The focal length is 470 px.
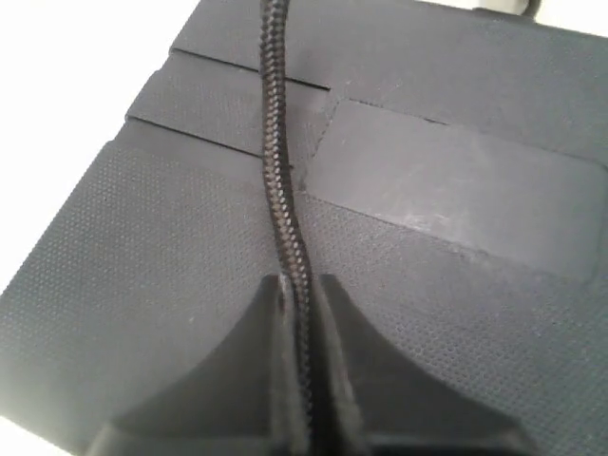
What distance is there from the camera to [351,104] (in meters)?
0.18

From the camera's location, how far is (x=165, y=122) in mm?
186

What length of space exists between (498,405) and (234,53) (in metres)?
0.16

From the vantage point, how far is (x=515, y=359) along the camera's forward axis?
0.13 m

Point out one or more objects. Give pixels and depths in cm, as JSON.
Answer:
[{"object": "smooth rectangular panel", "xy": [446, 185], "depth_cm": 15.8}, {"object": "black case", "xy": [143, 237], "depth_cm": 16.2}]

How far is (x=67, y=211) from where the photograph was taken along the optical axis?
0.17 m

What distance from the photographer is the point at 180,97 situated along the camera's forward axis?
0.19m

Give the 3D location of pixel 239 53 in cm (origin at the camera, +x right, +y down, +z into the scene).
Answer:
(-2.6, -6.4, 19.6)

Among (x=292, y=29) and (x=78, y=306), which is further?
(x=292, y=29)

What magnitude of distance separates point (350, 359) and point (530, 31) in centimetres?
16.2

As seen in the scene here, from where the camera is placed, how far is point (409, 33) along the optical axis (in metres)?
0.19

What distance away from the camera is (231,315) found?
146mm

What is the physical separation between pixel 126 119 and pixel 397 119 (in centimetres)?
10.8

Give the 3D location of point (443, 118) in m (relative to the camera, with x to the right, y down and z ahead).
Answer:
(0.051, -0.032, 0.170)

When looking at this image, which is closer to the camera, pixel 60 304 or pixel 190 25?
pixel 60 304

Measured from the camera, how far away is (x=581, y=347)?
0.434 ft

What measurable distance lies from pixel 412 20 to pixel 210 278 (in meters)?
0.13
